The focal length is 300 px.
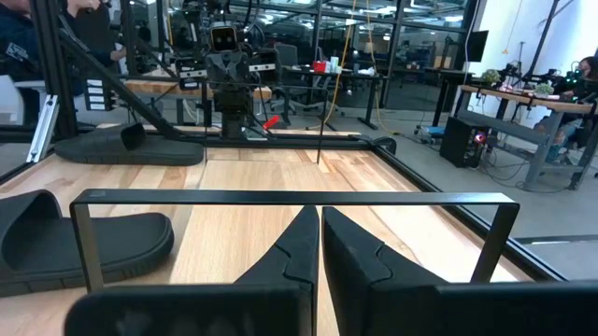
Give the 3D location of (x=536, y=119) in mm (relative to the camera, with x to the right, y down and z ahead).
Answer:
(2579, -496, 3237)

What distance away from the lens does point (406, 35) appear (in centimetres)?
472.3

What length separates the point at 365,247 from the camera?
0.242 ft

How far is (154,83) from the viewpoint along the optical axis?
1.656 m

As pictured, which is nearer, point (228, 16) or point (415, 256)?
point (415, 256)

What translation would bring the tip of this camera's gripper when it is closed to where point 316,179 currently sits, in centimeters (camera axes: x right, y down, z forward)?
(2.1, 0.4, 39.7)

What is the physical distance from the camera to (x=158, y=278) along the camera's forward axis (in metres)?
0.322

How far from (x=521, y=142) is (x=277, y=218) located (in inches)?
158.82

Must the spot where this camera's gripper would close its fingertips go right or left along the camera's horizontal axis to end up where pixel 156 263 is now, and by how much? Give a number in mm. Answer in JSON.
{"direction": "left", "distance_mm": 163}

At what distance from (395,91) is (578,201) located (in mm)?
2899

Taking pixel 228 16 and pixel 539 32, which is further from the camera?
pixel 539 32

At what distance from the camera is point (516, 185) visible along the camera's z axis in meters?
3.122

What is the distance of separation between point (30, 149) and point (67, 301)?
1.457 ft

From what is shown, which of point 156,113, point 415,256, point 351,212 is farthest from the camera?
point 156,113

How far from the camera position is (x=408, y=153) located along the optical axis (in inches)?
150.73

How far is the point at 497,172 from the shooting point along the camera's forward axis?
3425 mm

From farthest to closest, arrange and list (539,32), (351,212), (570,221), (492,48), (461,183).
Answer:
(492,48) → (539,32) → (461,183) → (570,221) → (351,212)

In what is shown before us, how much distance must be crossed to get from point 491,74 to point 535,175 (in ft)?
4.202

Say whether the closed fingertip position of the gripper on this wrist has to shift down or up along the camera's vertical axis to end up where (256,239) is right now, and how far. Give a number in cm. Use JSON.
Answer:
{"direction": "down", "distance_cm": 6.2}

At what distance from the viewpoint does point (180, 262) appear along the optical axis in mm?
287

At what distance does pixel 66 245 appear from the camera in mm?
328

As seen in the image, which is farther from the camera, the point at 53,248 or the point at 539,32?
the point at 539,32

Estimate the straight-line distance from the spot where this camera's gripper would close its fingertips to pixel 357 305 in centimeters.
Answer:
4.2

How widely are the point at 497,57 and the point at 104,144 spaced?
492.5 cm

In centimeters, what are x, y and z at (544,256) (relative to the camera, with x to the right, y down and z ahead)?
(165.3, 60.5, 201.1)

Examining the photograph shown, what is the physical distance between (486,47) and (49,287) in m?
5.162

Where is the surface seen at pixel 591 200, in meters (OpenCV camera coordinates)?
(2.866, 0.334, 2.928)
